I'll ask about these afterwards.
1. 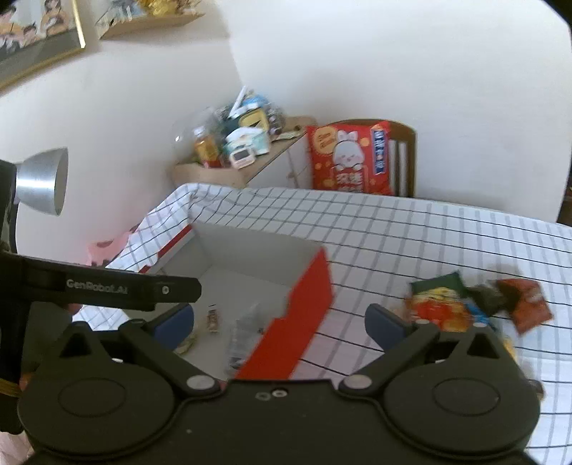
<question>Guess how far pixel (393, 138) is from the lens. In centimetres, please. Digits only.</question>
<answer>96.7</answer>
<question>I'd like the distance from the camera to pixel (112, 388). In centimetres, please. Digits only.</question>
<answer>4.7</answer>
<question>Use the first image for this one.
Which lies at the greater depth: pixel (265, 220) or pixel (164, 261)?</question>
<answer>pixel (265, 220)</answer>
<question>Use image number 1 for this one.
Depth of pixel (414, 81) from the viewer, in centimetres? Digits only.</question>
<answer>81.0</answer>
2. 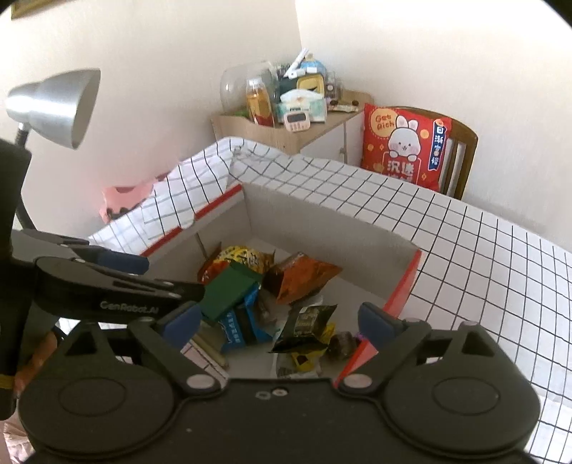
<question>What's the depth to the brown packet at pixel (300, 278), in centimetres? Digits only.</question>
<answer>29.9</answer>
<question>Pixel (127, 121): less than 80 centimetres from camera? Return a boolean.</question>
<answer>true</answer>
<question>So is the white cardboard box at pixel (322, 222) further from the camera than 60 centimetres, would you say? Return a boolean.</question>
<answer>false</answer>
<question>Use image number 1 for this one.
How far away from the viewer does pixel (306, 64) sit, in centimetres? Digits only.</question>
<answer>97.4</answer>
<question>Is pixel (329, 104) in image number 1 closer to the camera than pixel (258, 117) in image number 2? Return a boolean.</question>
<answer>false</answer>
